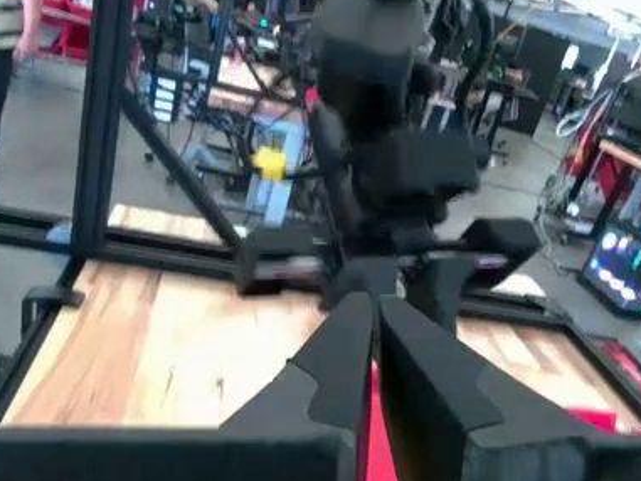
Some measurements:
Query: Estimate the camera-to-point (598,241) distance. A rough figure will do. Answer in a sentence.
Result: It's roughly 3.91 m from the lens.
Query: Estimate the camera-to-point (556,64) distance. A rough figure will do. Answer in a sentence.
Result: It's roughly 5.05 m from the lens.
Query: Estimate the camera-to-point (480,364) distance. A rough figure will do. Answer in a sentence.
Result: It's roughly 0.08 m from the lens.
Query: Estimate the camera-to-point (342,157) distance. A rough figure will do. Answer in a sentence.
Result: It's roughly 0.34 m from the lens.
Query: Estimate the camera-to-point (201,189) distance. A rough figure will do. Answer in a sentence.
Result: It's roughly 0.69 m from the lens.
